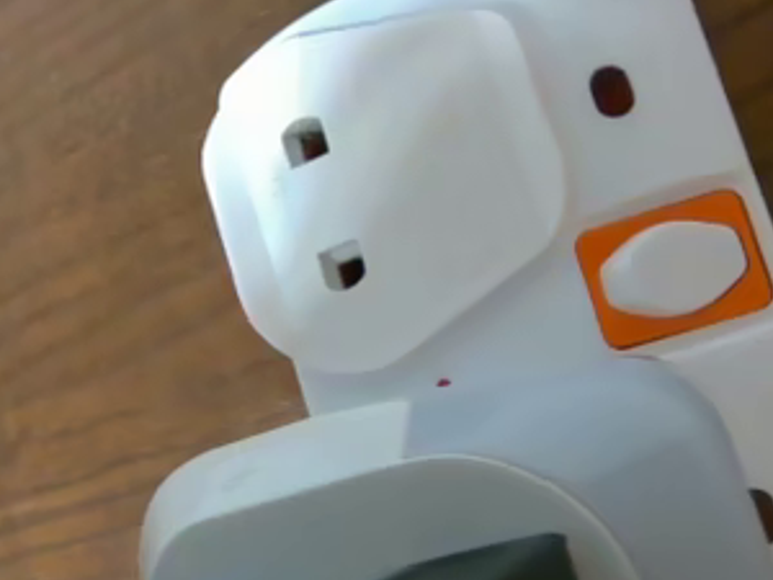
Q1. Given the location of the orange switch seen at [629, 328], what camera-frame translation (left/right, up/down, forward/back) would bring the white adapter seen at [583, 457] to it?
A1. 13mm to the right, 13mm up, 28mm forward

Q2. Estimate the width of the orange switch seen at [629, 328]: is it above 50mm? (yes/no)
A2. No

